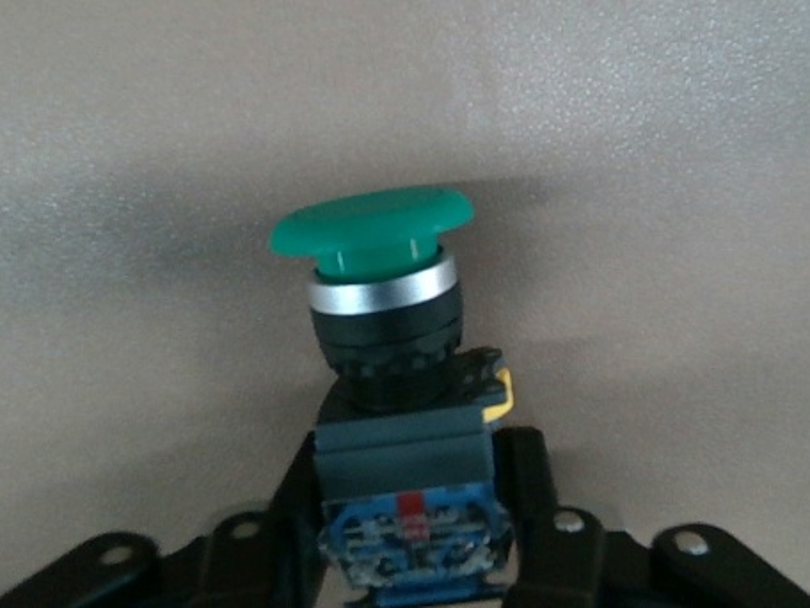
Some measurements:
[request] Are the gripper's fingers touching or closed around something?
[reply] Yes, the fingers are closed around an object.
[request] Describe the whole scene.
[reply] A black two-fingered gripper holds a push-button switch with a wide green mushroom-shaped top, a silver ring and a dark body with a blue lower part. Behind it is a plain greyish-beige surface with soft shadows.
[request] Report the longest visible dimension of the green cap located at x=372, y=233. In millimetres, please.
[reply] 36 mm
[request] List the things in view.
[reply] push-button switch, black gripper fingers, greyish-beige surface
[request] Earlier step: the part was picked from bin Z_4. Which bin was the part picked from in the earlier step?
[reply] Bin Z_4
